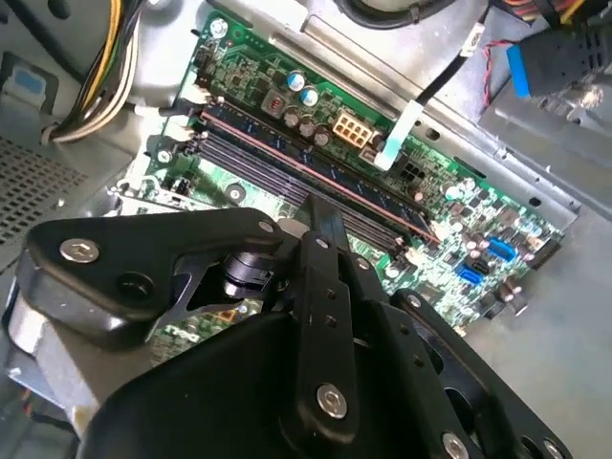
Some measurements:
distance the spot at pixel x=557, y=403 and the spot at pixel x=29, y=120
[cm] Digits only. 31
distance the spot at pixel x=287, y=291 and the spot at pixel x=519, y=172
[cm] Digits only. 19
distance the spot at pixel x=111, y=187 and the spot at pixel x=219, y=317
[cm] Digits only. 12
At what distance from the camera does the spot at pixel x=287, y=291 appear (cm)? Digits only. 11
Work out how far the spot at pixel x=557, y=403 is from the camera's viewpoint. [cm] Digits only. 20
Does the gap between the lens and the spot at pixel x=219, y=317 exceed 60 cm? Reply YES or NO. NO.
